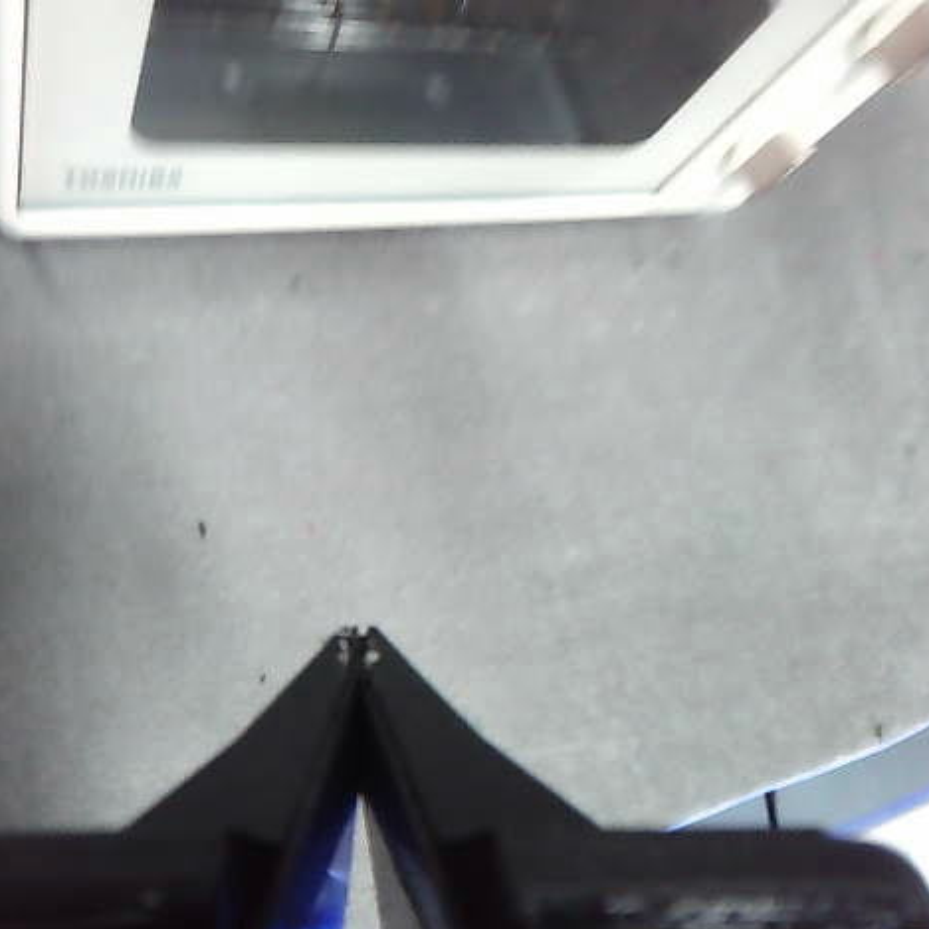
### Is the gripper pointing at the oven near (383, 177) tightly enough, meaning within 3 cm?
No

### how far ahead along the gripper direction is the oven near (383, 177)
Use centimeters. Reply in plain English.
Depth-wise, along the approach, the oven near (383, 177) lies in front of the fingers by 26.8 cm.

